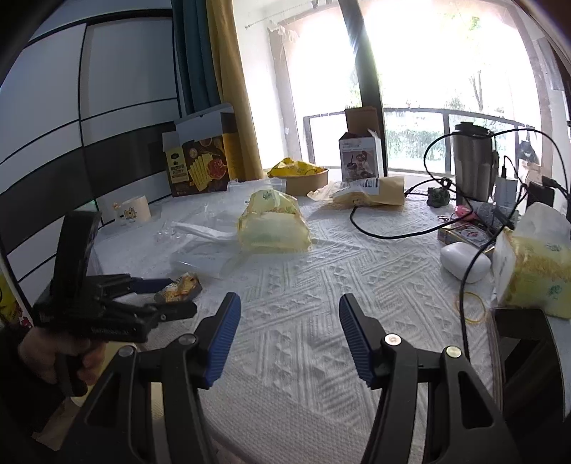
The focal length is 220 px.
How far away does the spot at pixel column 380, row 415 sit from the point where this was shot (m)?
Looks like 0.042 m.
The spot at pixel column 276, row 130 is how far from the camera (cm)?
224.2 cm from the camera.
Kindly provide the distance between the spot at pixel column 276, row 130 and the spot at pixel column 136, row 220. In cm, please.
Straight line: 205.1 cm.
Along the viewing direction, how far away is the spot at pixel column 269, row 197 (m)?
About 0.310 m.
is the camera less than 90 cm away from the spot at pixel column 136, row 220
Yes.
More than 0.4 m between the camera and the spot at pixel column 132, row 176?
Yes.
